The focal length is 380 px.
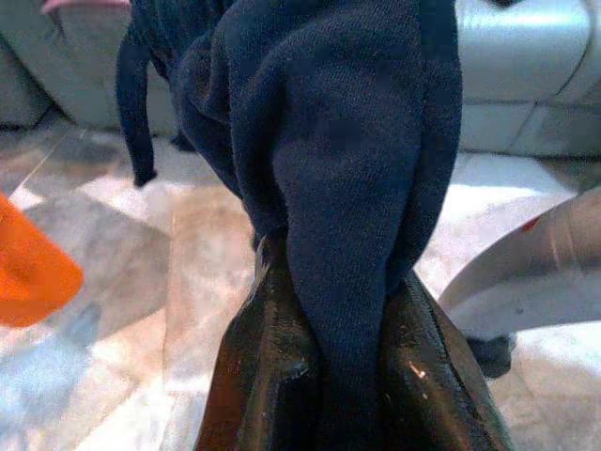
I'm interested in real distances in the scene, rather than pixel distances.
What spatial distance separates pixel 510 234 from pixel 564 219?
0.065 metres

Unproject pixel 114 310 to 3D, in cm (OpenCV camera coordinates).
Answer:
(-40.6, 18.4, 80.7)

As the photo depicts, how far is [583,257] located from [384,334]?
0.943 ft

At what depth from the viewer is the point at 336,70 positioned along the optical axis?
2.62 inches

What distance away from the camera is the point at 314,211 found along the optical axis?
6.4cm

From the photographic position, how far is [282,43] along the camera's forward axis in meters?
0.073

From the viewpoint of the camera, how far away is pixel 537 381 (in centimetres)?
72.8

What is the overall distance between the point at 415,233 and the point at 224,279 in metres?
0.824

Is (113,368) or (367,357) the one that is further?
(113,368)

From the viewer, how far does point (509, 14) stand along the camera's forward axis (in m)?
0.761

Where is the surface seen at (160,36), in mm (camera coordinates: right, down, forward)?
(-52, -69, 136)

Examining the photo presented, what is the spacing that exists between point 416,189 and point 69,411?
0.847 meters

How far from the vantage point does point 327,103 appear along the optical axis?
67 millimetres

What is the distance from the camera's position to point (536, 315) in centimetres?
33.4

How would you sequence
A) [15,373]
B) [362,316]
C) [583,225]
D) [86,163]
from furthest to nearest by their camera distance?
1. [86,163]
2. [15,373]
3. [583,225]
4. [362,316]

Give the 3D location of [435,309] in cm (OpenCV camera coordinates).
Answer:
(2.3, 1.5, 6.5)

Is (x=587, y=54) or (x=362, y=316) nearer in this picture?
(x=362, y=316)

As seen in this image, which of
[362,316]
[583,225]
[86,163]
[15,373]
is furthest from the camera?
[86,163]

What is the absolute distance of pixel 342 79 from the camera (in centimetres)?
6.6

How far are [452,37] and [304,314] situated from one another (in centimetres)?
5.4

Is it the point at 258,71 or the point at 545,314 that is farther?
the point at 545,314

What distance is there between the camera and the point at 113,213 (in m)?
0.948

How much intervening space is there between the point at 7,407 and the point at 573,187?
142.3 centimetres
